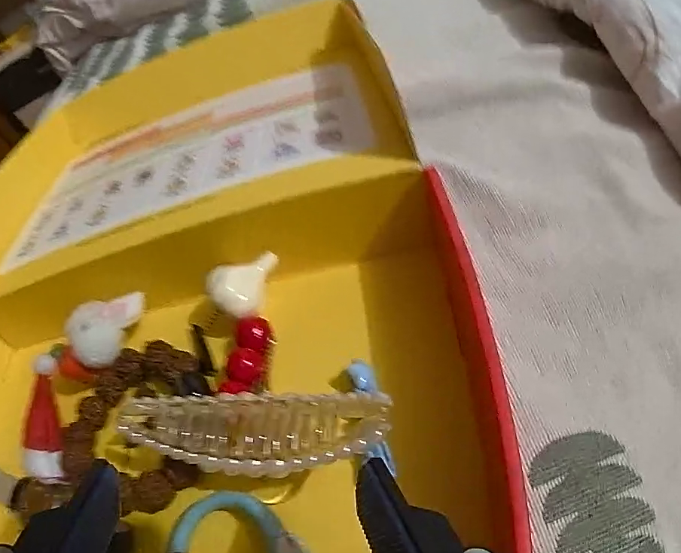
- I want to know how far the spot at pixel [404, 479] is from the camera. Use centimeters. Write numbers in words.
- eighteen centimetres
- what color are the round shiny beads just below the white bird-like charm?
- red
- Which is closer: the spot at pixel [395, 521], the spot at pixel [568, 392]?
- the spot at pixel [395, 521]
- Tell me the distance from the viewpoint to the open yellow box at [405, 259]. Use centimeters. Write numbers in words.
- twenty-five centimetres
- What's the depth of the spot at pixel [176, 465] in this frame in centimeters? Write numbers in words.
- nineteen centimetres
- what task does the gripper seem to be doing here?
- picking up or placing an accessory in the box
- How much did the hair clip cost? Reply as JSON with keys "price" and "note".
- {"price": null, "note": "can't tell the price from a photo"}
